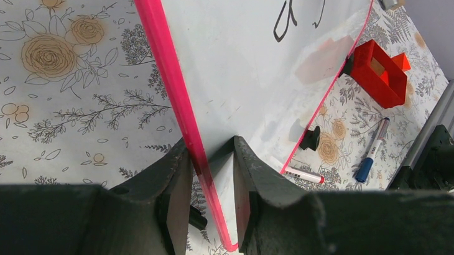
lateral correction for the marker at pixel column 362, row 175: 200mm right
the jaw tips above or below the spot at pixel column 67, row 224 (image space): above
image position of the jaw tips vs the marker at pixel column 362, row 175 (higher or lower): higher
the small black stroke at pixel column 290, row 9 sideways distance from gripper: 44mm right
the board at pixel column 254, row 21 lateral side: right
